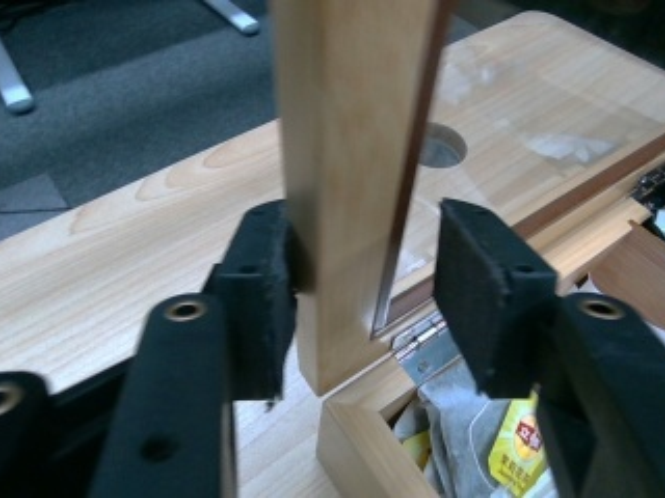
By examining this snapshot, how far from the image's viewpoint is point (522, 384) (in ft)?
0.28

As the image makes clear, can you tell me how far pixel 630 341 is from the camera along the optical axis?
0.07 metres

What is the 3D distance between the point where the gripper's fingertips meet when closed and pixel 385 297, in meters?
0.01

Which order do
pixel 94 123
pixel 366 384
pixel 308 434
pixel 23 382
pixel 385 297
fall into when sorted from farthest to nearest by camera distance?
pixel 94 123, pixel 308 434, pixel 366 384, pixel 385 297, pixel 23 382

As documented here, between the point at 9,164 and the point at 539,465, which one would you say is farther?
the point at 9,164

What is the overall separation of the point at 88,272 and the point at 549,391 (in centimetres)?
23.7

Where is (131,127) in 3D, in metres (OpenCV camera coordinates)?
(-0.568, -0.344, 1.275)

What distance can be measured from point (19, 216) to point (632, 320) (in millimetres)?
1275

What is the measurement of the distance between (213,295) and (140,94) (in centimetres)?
148.4

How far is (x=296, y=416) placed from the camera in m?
0.20

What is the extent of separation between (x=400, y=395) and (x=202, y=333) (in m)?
0.09

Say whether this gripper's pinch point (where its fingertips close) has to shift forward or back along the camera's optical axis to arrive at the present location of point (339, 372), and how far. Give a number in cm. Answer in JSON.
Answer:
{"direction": "forward", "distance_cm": 2.5}

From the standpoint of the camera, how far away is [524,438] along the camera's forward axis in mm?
152

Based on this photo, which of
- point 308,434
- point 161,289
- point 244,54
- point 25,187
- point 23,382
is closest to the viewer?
point 23,382

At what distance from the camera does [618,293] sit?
20.3cm

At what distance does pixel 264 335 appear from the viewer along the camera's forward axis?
8.2 cm

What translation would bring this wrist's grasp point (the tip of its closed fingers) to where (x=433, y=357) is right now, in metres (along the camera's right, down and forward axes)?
(0.023, 0.034, 0.037)

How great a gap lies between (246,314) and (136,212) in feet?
0.72

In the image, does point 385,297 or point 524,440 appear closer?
point 385,297

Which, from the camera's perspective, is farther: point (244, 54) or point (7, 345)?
point (244, 54)

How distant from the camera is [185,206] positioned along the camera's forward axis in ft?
0.90

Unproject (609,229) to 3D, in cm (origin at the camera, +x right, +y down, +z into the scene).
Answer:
(11.4, -0.8, 18.4)

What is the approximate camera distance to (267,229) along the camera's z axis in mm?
95

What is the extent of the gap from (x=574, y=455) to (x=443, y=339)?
8.4 centimetres

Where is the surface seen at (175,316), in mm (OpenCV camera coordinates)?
(-25, 11, 73)

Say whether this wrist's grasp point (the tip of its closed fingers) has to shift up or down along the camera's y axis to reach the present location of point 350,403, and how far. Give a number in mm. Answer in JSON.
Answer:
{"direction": "down", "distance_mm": 45}

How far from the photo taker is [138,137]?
1250mm
